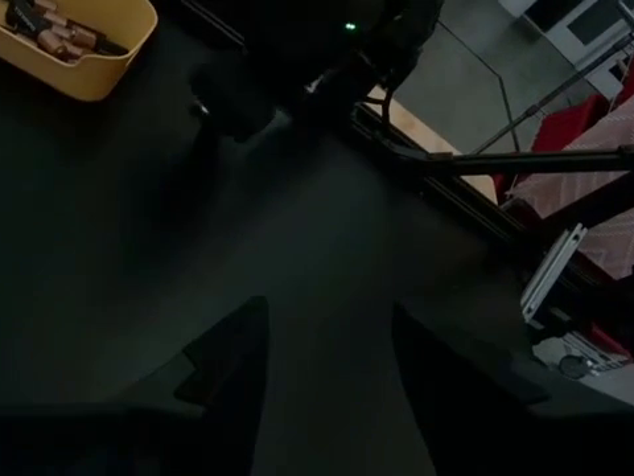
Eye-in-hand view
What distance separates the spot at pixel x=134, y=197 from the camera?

32.5 centimeters.

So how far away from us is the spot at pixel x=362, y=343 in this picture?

39.5 centimeters.

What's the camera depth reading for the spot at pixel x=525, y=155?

55.7 centimeters.

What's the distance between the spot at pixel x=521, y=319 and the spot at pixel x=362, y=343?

30.8 centimeters.

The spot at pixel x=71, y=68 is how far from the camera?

30.1 centimeters.

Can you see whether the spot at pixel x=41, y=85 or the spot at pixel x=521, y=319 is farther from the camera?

The spot at pixel x=521, y=319.

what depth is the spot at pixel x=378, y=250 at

47.9 centimeters.

